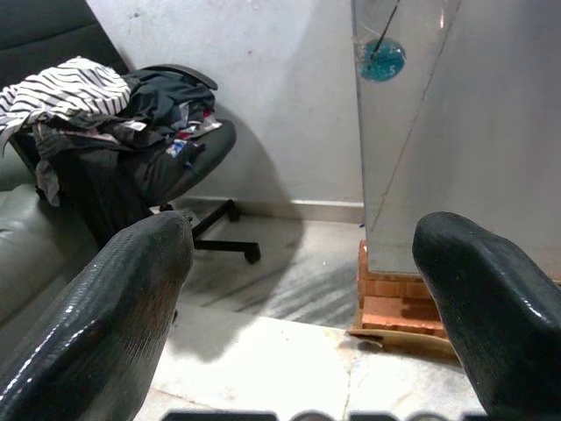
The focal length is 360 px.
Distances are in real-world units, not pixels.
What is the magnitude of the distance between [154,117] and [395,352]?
92.4cm

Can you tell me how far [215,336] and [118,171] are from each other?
552 millimetres

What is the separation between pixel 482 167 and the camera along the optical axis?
64.2 cm

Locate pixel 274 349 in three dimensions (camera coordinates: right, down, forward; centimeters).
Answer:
(-2.6, 38.8, 99.1)

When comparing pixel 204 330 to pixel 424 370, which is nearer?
pixel 424 370

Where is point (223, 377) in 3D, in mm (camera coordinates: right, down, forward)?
(-161, 449, 951)

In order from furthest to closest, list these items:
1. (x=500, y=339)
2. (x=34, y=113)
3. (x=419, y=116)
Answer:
1. (x=34, y=113)
2. (x=419, y=116)
3. (x=500, y=339)

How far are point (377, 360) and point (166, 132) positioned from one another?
0.846 m

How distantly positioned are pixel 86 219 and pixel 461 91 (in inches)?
35.82

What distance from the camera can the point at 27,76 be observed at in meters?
0.975

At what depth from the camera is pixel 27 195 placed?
1072mm

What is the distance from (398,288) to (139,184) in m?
0.728

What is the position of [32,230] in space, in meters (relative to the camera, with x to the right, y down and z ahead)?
(-0.722, 0.055, 1.010)

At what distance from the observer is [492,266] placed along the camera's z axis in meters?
0.069

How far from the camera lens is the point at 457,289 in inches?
3.15

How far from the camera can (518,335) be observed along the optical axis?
6.2 centimetres

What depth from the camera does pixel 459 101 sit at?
22.97 inches

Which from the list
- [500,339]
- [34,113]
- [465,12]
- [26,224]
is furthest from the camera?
[26,224]

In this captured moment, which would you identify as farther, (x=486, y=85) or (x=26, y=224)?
(x=26, y=224)

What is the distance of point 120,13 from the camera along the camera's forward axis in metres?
1.204

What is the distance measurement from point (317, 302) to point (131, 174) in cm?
64.7

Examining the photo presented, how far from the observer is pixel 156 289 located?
0.074 m

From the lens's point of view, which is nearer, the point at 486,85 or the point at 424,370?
the point at 486,85
